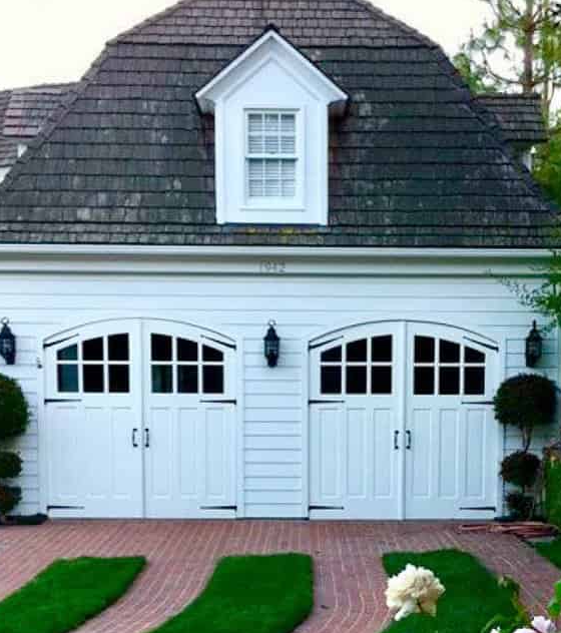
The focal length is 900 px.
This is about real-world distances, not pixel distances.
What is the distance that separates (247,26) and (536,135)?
4.25 meters

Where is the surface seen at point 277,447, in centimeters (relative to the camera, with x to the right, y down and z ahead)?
(-3, 160, 1099)

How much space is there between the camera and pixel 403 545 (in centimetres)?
960

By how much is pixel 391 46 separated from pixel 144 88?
3290 mm

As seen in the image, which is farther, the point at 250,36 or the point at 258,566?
the point at 250,36

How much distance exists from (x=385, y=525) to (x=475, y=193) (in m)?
4.19

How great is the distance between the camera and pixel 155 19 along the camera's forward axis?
40.5 feet

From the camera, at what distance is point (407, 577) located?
102 inches

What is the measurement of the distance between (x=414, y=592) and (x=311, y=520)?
8570 millimetres

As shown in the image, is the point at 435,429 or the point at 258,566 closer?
the point at 258,566

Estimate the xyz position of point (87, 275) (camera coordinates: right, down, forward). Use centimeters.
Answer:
(-232, -49, 1092)

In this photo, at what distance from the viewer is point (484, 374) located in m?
11.0

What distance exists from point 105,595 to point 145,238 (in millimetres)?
4573

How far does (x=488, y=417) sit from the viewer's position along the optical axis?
36.0 feet

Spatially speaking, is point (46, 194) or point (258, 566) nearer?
point (258, 566)

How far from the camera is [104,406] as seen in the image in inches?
432

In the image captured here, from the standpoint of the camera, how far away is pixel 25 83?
19.5 meters

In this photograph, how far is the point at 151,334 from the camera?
36.1 feet

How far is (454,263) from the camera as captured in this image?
10898 mm

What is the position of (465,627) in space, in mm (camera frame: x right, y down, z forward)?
(1349, 2269, 6491)

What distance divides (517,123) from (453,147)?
6.23 ft
